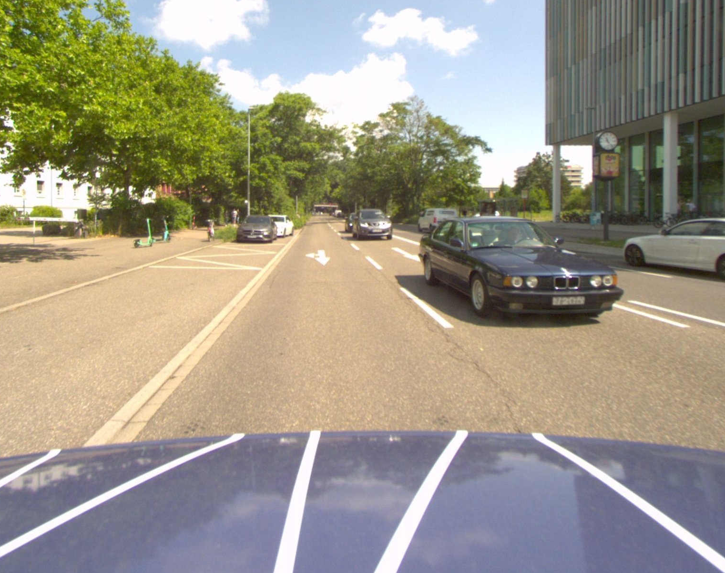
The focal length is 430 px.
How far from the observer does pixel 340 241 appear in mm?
23881

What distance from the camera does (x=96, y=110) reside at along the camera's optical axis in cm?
967

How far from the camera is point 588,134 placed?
3945 cm

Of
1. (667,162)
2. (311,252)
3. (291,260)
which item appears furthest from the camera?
(667,162)

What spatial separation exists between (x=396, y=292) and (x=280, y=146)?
43552 millimetres

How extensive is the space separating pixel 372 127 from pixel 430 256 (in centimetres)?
4884

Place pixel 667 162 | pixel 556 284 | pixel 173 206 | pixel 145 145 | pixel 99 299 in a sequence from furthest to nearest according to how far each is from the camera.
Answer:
pixel 667 162 → pixel 173 206 → pixel 145 145 → pixel 99 299 → pixel 556 284

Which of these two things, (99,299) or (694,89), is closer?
(99,299)

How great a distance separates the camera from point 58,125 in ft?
30.1

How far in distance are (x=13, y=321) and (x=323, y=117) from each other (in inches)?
1788

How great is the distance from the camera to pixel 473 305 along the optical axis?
6682 mm

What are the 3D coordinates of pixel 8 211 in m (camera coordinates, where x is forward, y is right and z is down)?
(29.49, -26.72, -5.42)

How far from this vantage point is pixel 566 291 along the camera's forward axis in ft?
21.0

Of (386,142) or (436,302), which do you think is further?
(386,142)

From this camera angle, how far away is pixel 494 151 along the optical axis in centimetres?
5252

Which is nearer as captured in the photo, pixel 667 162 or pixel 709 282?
pixel 709 282

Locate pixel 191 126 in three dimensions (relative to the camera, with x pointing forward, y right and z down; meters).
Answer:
(20.59, -8.87, -8.20)

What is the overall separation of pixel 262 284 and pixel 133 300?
308cm

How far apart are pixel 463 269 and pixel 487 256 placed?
67 centimetres

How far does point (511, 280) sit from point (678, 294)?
5.08m

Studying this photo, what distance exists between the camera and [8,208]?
96.0 feet

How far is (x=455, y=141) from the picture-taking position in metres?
55.3

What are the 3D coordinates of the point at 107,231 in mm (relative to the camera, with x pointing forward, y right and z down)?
(20995, -13279, -2775)
